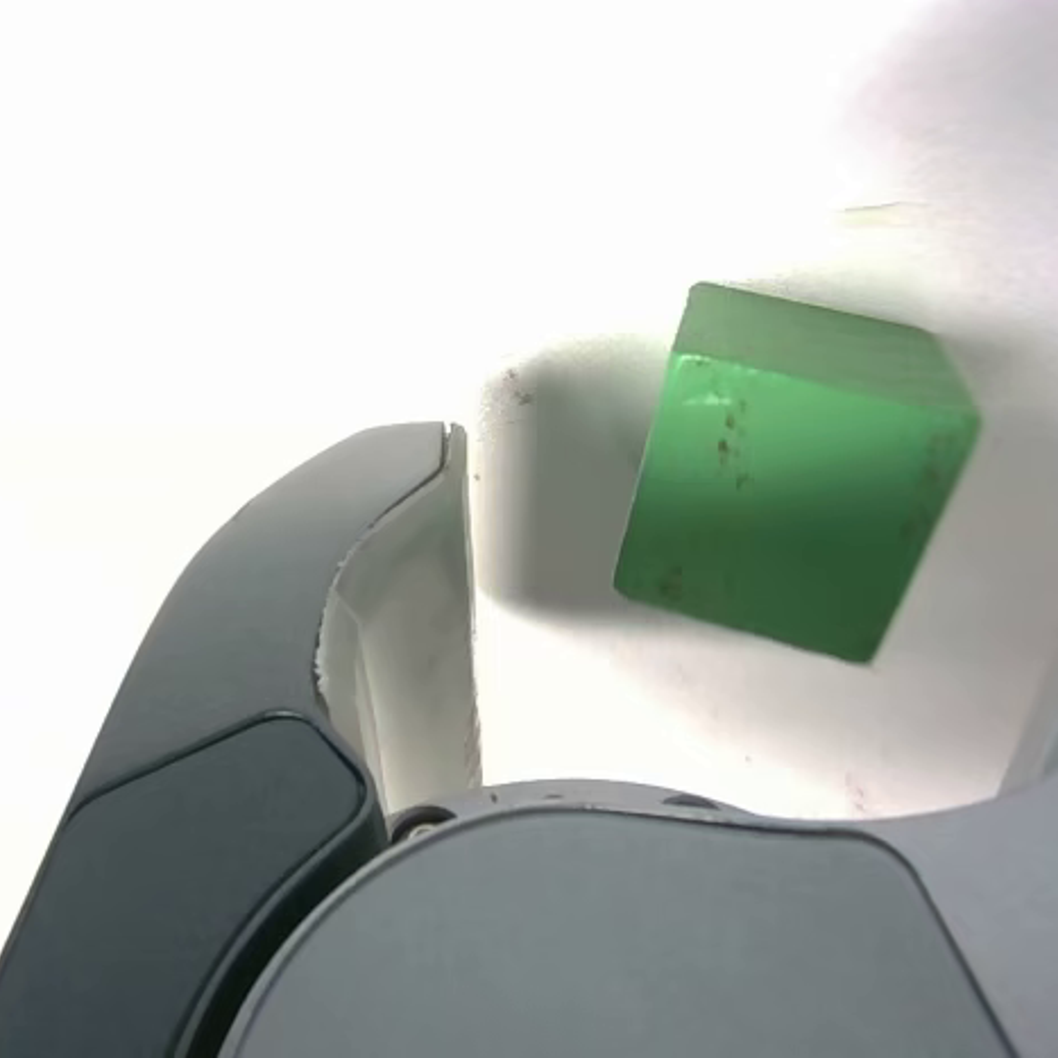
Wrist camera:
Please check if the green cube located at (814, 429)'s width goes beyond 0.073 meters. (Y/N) N.
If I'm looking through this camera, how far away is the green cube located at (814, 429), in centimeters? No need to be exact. 12
